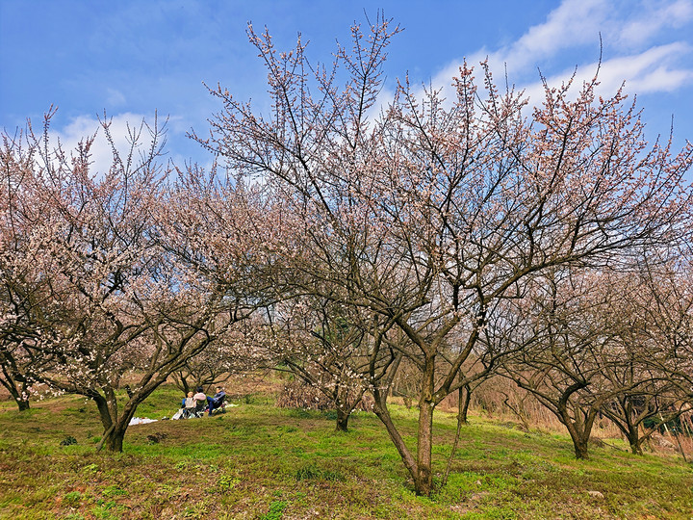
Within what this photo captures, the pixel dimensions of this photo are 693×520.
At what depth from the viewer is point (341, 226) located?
6715 mm

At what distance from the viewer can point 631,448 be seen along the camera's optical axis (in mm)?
12648

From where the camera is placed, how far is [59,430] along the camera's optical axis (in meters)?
10.7

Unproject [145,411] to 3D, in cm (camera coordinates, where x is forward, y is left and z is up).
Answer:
(1495, 767, -579)

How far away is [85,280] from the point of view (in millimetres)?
8234

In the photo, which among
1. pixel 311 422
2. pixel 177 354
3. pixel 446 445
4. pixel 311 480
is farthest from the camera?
pixel 311 422

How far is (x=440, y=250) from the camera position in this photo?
5.67m

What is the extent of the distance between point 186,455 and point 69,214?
21.2 feet

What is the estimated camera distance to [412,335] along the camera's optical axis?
6.09 meters

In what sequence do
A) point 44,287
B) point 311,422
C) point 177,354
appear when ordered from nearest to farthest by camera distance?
point 177,354, point 44,287, point 311,422

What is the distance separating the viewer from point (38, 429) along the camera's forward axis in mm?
10648

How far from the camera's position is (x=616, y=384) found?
10.7 m

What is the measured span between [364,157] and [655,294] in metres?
6.99

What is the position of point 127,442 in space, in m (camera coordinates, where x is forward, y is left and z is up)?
(9.12, 5.10, -4.25)

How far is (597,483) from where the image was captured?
22.3 ft

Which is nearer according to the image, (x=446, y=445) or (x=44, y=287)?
(x=44, y=287)

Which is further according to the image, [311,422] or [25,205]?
[311,422]

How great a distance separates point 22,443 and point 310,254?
6414mm

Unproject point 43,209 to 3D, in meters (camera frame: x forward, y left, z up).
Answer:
(9.91, 7.67, 1.28)

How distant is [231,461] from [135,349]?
31.9ft

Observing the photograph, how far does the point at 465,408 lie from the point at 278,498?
12.3m

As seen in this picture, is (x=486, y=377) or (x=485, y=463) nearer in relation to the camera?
(x=486, y=377)

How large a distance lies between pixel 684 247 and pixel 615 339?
2.67 metres
